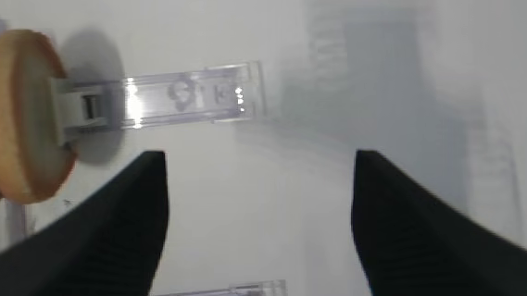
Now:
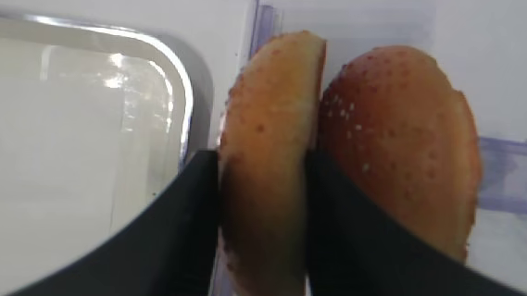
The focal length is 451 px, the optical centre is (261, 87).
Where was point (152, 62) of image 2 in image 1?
out of view
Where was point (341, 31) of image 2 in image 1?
[52, 26]
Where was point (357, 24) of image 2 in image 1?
[62, 18]
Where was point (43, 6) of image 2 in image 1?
out of view
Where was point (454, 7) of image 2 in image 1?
out of view
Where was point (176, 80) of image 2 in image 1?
out of view
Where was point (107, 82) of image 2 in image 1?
out of view
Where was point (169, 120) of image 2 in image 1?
out of view
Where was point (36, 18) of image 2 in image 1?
out of view
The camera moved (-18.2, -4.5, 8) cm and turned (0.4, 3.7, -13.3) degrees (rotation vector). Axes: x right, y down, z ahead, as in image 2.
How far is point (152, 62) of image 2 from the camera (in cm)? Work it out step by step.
In image 1: out of view, so can't triangulate
Depth by eye ≈ 20.5 cm
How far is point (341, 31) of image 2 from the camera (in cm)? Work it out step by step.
In image 1: (52, 26)
Lens distortion: small
With the camera's turn undone = (52, 26) rotated by (-0.4, -3.7, 13.3) degrees = (36, -24)
Disparity in x = 36 − 341 = -305 px
Pixels from centre = 36 − 261 = -225 px
Depth = (focal length × move right − pixels from centre × move ahead) / disparity = (451 × (-18.2) − (-225) × 8) / (-305) = (-8208.2 − (-1800)) / (-305) = -6408.2 / (-305) = 21.0 cm
